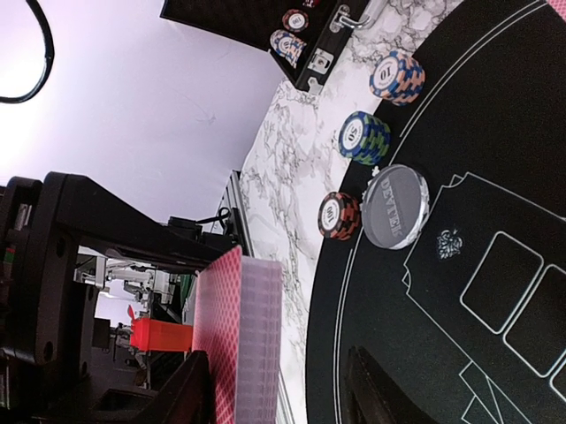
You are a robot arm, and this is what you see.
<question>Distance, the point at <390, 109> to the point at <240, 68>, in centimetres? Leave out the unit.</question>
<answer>38.9</answer>
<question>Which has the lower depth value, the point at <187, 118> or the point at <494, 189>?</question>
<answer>point at <494, 189></answer>
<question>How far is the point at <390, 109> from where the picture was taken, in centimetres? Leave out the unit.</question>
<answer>23.2</answer>
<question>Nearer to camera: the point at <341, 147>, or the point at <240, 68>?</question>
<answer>point at <341, 147></answer>
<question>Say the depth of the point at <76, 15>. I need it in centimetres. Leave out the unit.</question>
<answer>40.1</answer>
